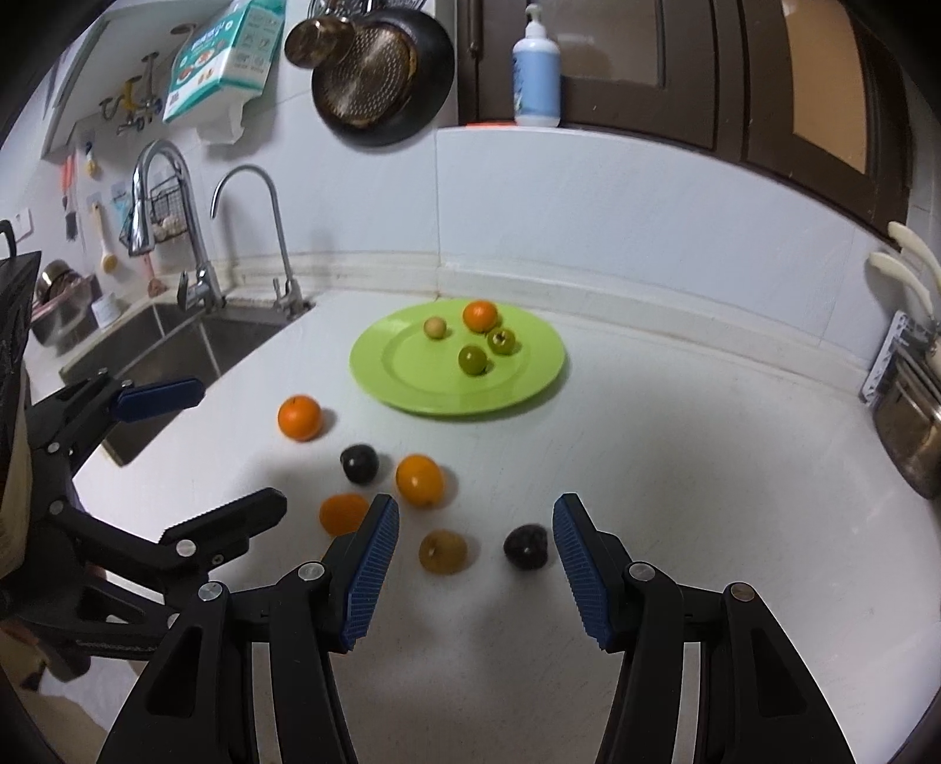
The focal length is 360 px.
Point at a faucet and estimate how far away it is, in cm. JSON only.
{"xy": [207, 292], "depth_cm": 55.7}
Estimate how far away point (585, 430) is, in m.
0.295
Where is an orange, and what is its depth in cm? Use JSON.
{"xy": [299, 415], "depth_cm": 26.9}
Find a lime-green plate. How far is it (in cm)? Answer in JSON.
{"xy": [413, 372], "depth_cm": 35.3}
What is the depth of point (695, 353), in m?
0.397
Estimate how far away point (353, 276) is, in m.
0.542
